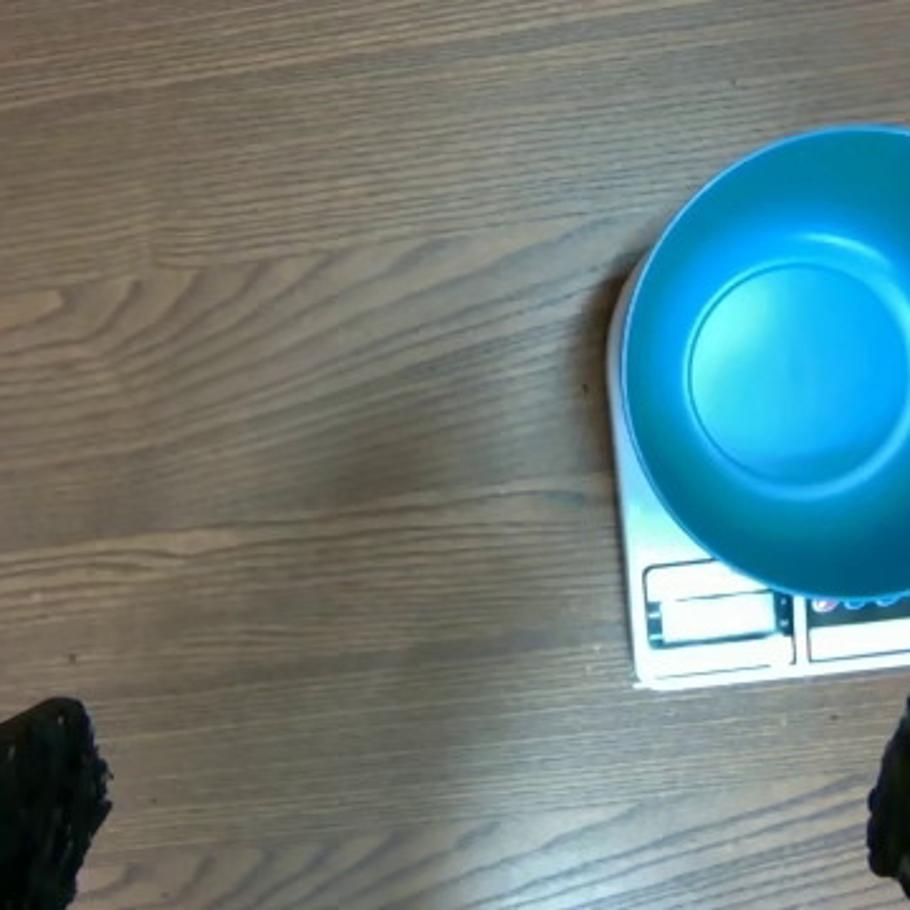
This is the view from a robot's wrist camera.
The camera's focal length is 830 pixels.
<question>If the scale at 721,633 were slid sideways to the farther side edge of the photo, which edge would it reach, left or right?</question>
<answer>left</answer>
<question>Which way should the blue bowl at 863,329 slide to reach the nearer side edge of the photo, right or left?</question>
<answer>right</answer>
